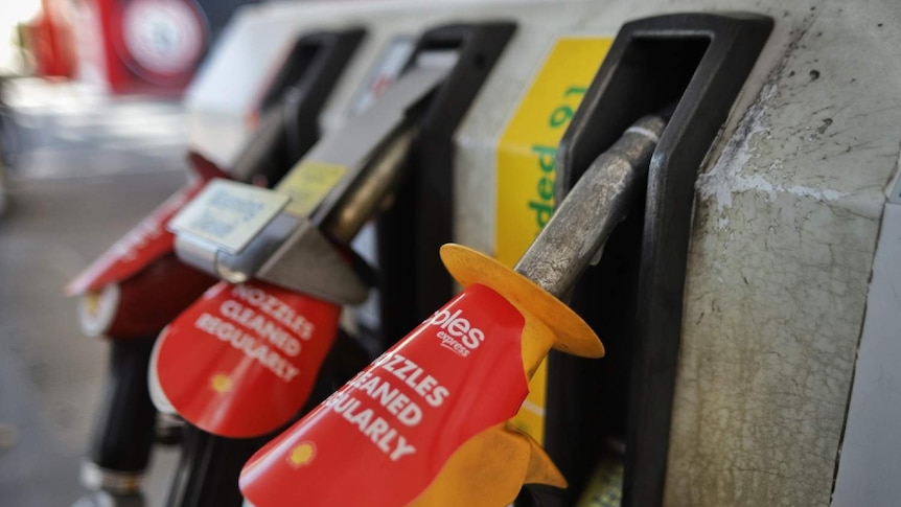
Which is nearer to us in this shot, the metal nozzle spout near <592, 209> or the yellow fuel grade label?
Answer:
the metal nozzle spout
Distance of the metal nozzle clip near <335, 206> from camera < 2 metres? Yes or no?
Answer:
yes
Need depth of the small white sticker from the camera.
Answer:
0.703 metres
